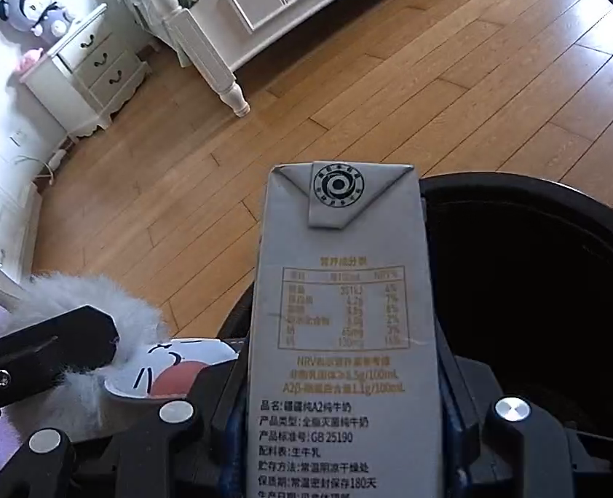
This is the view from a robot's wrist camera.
Q: Estimate how far from the lens the grey milk carton at 345,386 is. Use centimetres.
A: 8.2 cm
Q: Compare the depth of the plush toy at 125,317 and the spot at pixel 146,287. Which is farther?
A: The spot at pixel 146,287
Q: Is the separation between the spot at pixel 98,203 and the camera under 300 cm? Reply YES or NO.
A: YES
Q: Tell me the distance from the camera to the spot at pixel 445,135. Use centimetres.
A: 94.2 cm
Q: Which of the spot at pixel 320,133 and the spot at pixel 579,137 is the camera farther from?
A: The spot at pixel 320,133
Q: What distance separates the spot at pixel 333,444 from the camera? Use centimetres.
A: 7.8 cm
Q: Taking depth into account, what's the distance between the grey milk carton at 345,386 and the plush toy at 125,317? Use centimetres.
A: 9.9 cm
